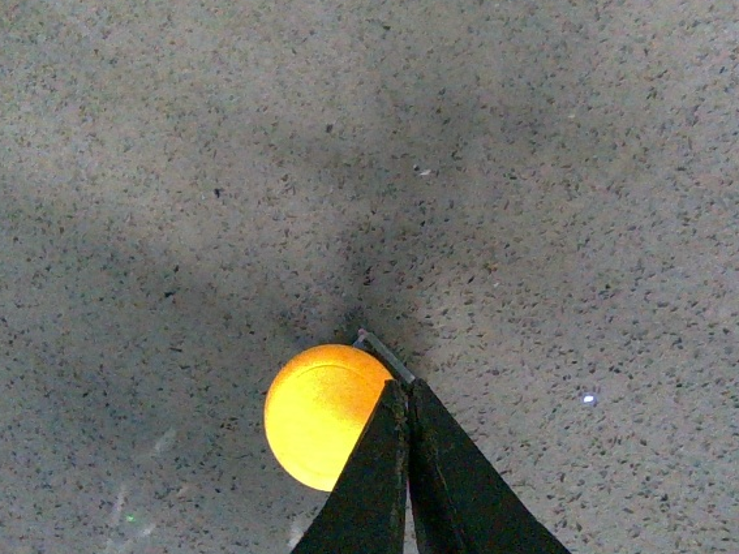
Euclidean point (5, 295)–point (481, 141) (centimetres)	21.2
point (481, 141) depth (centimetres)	20.0
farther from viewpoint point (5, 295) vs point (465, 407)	point (5, 295)
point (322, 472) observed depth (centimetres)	12.2
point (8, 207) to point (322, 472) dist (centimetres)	19.8
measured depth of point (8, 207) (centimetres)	22.7
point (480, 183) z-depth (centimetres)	19.8
